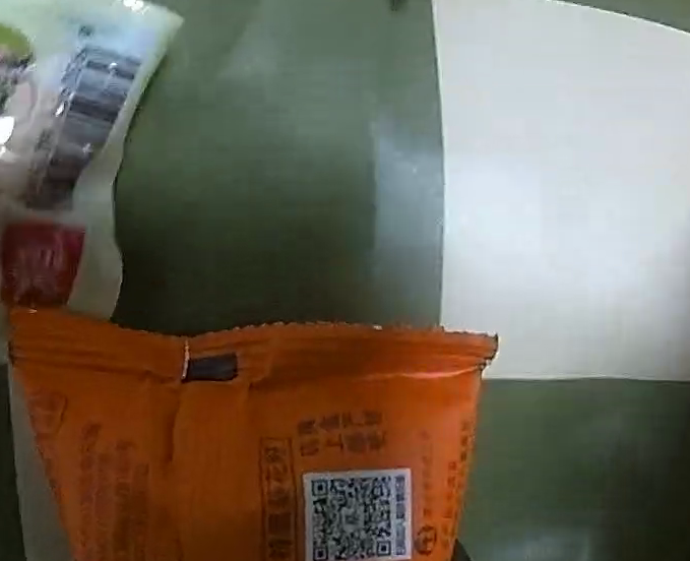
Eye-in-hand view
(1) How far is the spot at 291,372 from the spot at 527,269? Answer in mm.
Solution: Somewhere around 51 millimeters.
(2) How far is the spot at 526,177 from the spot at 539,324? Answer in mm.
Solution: Somewhere around 28 millimeters.
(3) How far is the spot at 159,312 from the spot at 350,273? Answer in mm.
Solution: Somewhere around 34 millimeters.
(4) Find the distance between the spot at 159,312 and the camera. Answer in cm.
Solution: About 10.5 centimeters.
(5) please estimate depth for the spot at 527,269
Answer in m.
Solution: Close to 0.114 meters.
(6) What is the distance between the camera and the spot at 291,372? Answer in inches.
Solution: About 3.5 inches from the camera.
